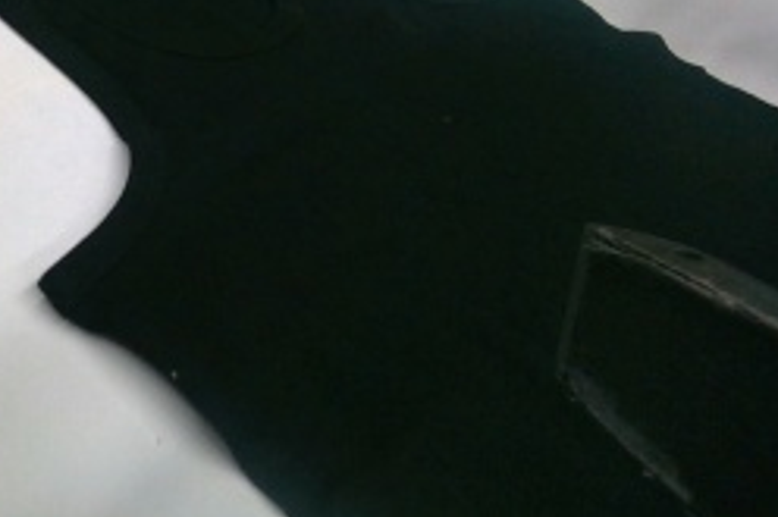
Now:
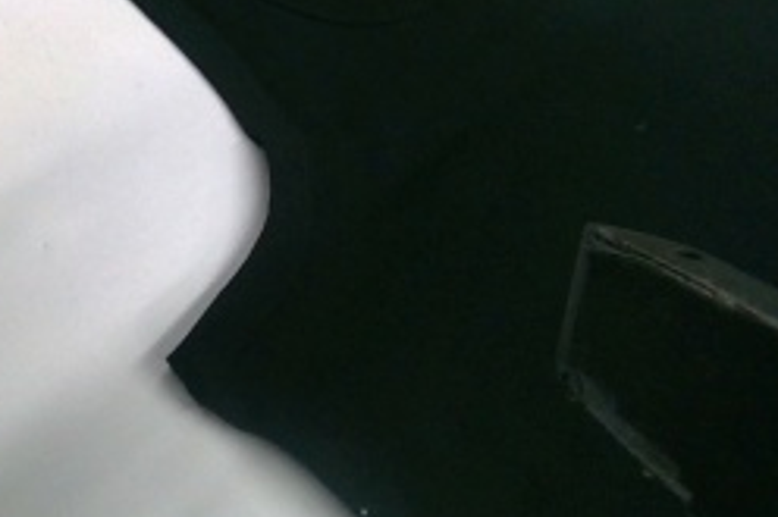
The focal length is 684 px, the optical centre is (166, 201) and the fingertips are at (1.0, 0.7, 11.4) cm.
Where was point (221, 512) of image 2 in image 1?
[73, 388]
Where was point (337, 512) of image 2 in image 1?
[158, 380]
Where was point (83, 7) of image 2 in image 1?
[1, 58]
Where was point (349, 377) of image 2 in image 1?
[180, 294]
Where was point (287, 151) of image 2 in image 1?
[147, 147]
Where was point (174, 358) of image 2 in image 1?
[43, 285]
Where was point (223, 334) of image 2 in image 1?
[84, 268]
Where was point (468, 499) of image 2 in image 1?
[263, 370]
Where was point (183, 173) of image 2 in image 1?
[67, 167]
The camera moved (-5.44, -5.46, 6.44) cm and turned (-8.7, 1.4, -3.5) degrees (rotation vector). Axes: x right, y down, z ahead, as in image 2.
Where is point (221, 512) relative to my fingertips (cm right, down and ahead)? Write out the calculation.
Same point in image 1: (73, 388)
Lens distortion: small
Corrected for the turn = (73, 388) rotated by (8.7, -1.4, 3.5) degrees = (51, 274)
Parallax in y = 274 - 512 = -238 px
Pixels from centre = 274 - 201 = 73 px
Depth = (focal length × move down - pixels from centre × move ahead) / parallax = (684 × (-5.46) - 73 × 6.44) / (-238) = (-3734.64 - 470.12) / (-238) = -4204.76 / (-238) = 17.7 cm
Right of the camera = (x - centre x) × depth / focal length = (221 - 166) × 17.7 / 684 = 1.4 cm
Down from the camera = (y - centre y) × depth / focal length = (512 - 201) × 17.7 / 684 = 8.0 cm
From the fingertips = (right, down, depth) - fingertips = (1.4, 8.0, 17.7) - (1.0, 0.7, 11.4) = (0.4, 7.3, 6.3) cm
Between the fingers? no
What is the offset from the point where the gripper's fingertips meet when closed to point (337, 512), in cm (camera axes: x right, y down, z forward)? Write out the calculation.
Same point in image 1: (158, 380)
Lens distortion: small
Corrected for the turn = (158, 380) rotated by (8.7, -1.4, 3.5) degrees = (134, 271)
Parallax in y = 271 - 512 = -241 px
Pixels from centre = 271 - 201 = 70 px
Depth = (focal length × move down - pixels from centre × move ahead) / parallax = (684 × (-5.46) - 70 × 6.44) / (-241) = (-3734.64 - 450.8) / (-241) = -4185.44 / (-241) = 17.4 cm
Right of the camera = (x - centre x) × depth / focal length = (337 - 166) × 17.4 / 684 = 4.3 cm
Down from the camera = (y - centre y) × depth / focal length = (512 - 201) × 17.4 / 684 = 7.9 cm
From the fingertips = (right, down, depth) - fingertips = (4.3, 7.9, 17.4) - (1.0, 0.7, 11.4) = (3.3, 7.2, 6.0) cm
Between the fingers? no
